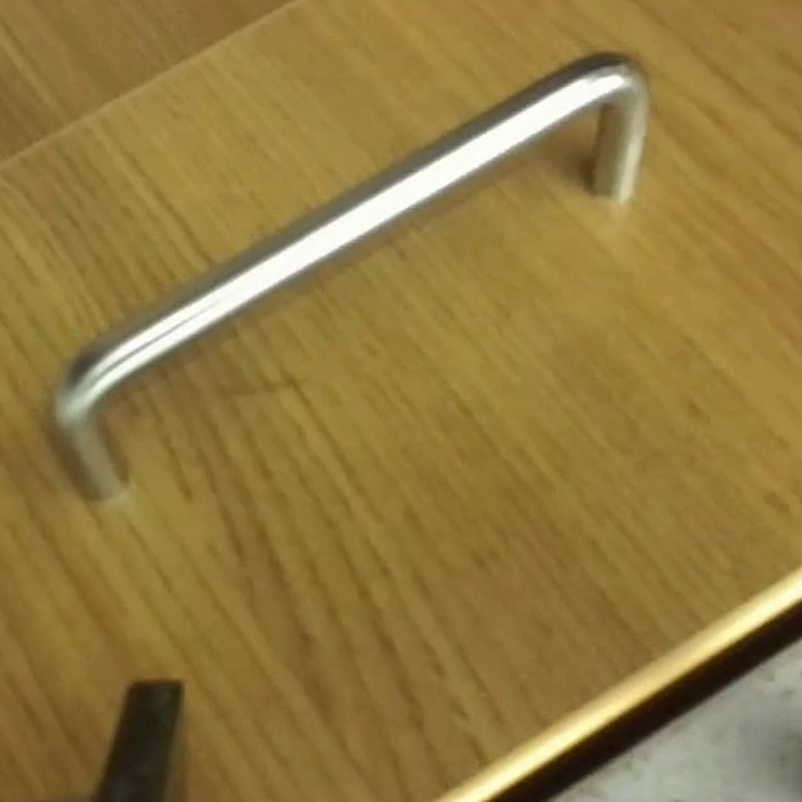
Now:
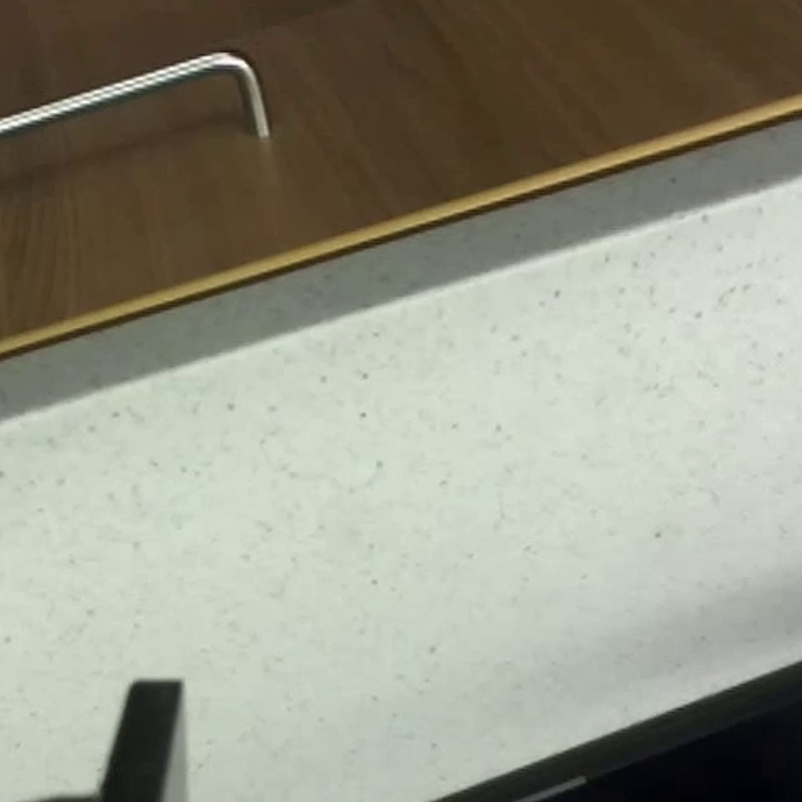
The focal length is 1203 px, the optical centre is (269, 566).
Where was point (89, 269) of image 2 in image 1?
[462, 614]
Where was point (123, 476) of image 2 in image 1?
out of view
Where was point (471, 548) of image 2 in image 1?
out of view
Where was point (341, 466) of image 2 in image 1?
out of view
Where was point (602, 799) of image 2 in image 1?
out of view
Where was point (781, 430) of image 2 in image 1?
out of view
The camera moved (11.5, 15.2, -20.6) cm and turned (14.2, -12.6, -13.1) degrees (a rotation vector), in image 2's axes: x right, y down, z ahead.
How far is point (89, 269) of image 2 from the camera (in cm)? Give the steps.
Same point in image 1: (462, 614)
Lens distortion: small
Corrected for the turn = (462, 614) rotated by (-14.2, 12.6, 13.1) degrees = (709, 1015)
Shift in y = 1015 - 269 = 746 px
Pixels from centre = 1015 - 566 = 449 px
Depth = (focal length * move down - pixels from centre * move ahead) / shift = (1203 * 15.2 - 449 * (-20.6)) / 746 = (18285.6 - (-9249.4)) / 746 = 27535 / 746 = 36.9 cm
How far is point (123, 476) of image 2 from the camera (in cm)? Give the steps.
Same point in image 1: out of view, so can't triangulate
Depth ~ 35.2 cm
